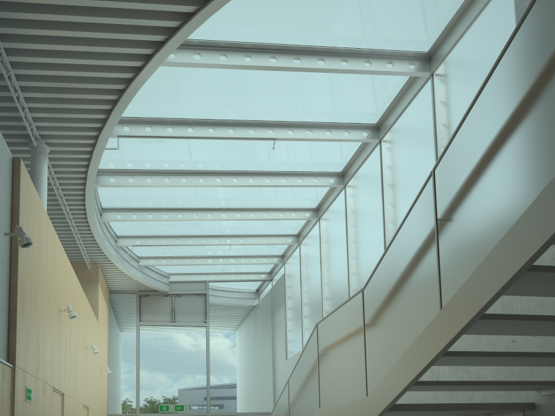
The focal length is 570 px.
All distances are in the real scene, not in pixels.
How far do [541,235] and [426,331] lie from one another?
126 cm

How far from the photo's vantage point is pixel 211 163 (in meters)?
10.3

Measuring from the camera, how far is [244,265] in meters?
16.5

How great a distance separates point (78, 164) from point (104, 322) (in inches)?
270

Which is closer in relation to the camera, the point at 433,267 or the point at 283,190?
the point at 433,267

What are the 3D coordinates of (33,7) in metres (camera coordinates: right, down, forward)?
(-2.23, -1.75, 5.99)

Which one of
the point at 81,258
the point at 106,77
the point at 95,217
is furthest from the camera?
the point at 81,258

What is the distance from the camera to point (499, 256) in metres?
3.18

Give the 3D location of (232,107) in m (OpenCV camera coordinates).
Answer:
(-0.63, -1.33, 8.77)

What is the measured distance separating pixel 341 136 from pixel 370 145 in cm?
71

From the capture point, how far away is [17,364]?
525cm

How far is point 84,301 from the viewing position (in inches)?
411

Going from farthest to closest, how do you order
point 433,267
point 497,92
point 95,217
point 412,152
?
point 95,217 → point 412,152 → point 433,267 → point 497,92

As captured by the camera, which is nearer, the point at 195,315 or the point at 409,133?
the point at 409,133

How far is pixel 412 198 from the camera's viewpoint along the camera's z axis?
821 cm

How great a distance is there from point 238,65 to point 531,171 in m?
4.95

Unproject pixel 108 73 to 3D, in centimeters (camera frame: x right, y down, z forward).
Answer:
(-183, -139, 690)

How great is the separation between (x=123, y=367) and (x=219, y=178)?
7520 mm

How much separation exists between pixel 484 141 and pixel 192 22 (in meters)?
3.61

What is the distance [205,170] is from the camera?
1056cm

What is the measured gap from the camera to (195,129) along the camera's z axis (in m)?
9.02

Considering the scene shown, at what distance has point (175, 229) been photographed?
1326cm

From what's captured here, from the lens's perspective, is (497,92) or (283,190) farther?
(283,190)
